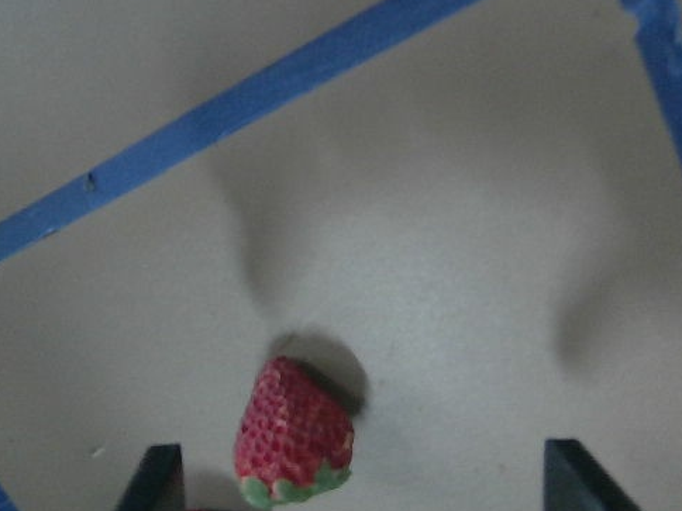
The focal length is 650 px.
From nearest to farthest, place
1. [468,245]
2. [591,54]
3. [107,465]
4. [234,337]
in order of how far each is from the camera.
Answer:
1. [591,54]
2. [468,245]
3. [234,337]
4. [107,465]

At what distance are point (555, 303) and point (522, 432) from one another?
39 mm

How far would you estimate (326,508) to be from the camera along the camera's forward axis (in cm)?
20.1

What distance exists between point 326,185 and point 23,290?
100mm

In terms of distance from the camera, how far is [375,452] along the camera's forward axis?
0.190 m

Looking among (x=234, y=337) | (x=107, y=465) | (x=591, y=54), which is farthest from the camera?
(x=107, y=465)

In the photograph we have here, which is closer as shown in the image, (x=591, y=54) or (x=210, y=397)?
(x=591, y=54)

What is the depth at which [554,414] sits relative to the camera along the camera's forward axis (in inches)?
6.89

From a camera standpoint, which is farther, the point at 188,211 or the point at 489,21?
the point at 188,211

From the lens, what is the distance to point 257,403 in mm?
173

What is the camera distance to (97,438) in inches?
8.18

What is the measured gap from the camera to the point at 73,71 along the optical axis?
0.534 ft

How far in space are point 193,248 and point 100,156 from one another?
35mm

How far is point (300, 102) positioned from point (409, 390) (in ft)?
0.270

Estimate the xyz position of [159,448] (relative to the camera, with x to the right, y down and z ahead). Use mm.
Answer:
(-41, 43, 147)

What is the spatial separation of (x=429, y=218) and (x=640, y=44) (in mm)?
59

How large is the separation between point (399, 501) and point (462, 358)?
0.052 meters

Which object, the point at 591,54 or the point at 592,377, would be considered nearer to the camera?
the point at 591,54

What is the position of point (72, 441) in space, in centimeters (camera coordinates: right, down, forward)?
(-8.7, 6.0, 21.0)

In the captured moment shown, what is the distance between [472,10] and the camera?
0.142 meters

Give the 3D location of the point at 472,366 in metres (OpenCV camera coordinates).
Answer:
(0.034, 0.029, 0.174)

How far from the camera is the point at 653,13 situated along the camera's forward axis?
0.136 meters

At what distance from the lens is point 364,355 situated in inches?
7.03
